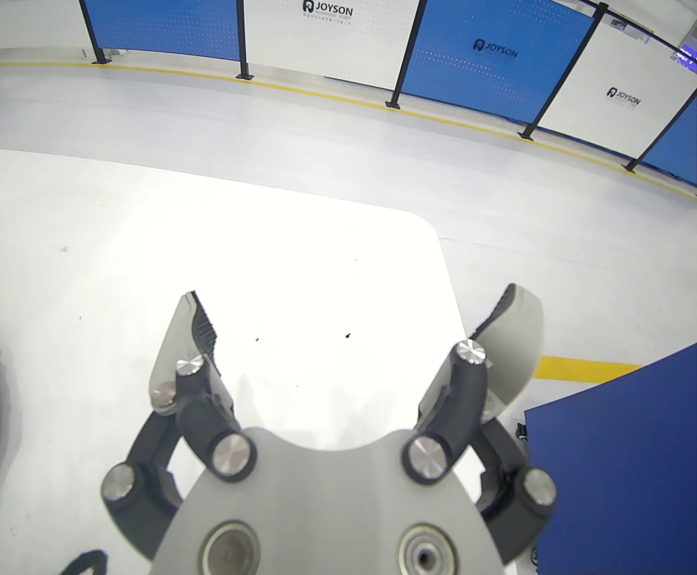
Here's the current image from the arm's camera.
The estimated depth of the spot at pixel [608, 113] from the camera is 2.26 m.
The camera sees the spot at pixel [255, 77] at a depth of 2.30 m.
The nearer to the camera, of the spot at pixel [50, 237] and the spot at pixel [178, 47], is the spot at pixel [50, 237].
